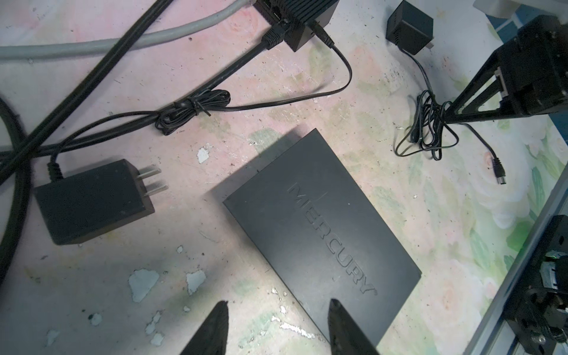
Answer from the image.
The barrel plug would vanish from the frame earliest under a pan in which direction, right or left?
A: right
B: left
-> B
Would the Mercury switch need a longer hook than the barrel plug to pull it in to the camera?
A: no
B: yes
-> A
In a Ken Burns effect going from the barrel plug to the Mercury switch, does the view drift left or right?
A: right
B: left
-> B
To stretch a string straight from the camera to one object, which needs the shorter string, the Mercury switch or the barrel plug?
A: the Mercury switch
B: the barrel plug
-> A
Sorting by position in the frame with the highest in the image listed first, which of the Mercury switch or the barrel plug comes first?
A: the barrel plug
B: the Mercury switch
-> A
